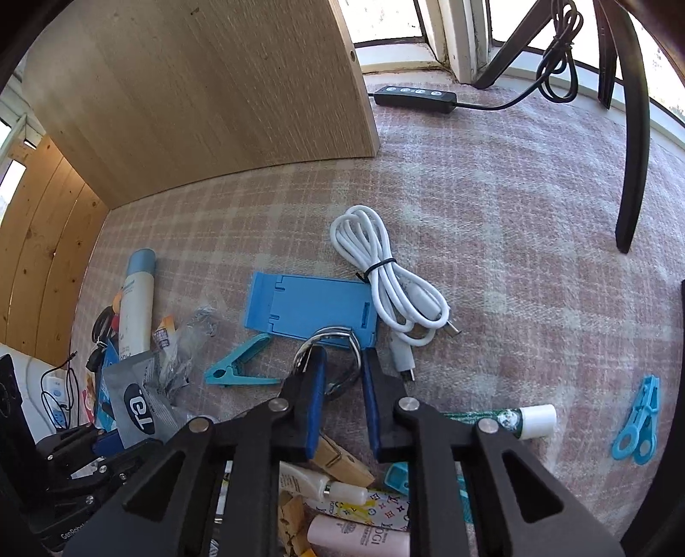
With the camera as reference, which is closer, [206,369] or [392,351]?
[392,351]

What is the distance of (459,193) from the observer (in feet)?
0.460

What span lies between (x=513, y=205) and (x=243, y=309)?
0.595 feet

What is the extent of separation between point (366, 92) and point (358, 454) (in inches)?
8.24

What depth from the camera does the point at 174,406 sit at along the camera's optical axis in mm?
152

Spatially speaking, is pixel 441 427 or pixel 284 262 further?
pixel 284 262

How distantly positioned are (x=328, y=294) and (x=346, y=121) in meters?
0.111

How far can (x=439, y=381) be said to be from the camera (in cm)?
11.4

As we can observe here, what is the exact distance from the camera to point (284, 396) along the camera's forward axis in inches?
3.31

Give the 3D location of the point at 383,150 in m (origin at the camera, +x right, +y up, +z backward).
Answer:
(0.029, 0.096, -0.169)

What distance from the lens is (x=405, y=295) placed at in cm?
11.5

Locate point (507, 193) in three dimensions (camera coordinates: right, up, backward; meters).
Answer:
(0.099, 0.055, -0.130)

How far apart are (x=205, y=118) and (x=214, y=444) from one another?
0.222 m

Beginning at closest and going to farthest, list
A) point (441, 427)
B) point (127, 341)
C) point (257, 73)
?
point (441, 427)
point (257, 73)
point (127, 341)

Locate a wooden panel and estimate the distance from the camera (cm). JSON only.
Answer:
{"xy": [193, 94], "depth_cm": 13.9}

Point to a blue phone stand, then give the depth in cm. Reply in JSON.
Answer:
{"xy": [308, 309], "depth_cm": 14.4}

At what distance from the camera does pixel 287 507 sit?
9.7 cm

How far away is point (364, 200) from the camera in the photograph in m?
0.160

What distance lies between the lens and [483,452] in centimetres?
5.3
